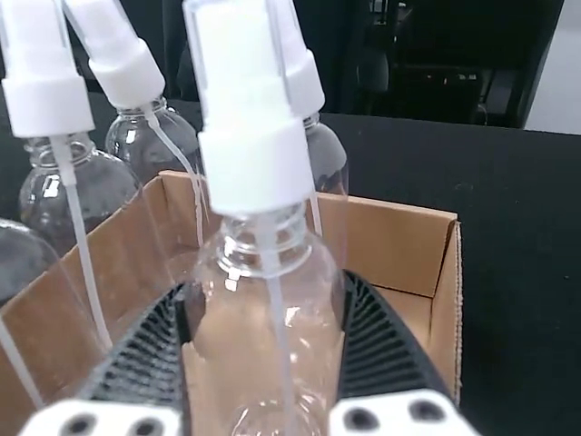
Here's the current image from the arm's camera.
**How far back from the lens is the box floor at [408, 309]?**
about 20.6 cm

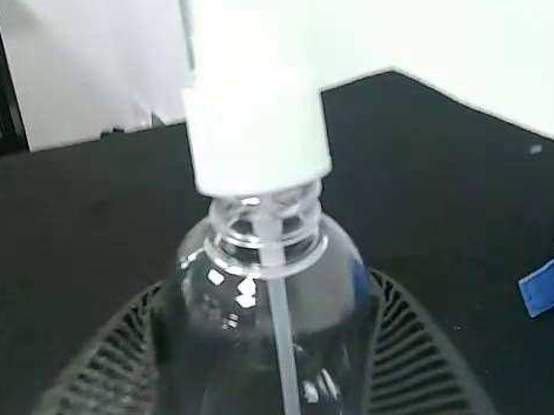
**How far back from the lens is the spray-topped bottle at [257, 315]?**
about 10.9 cm

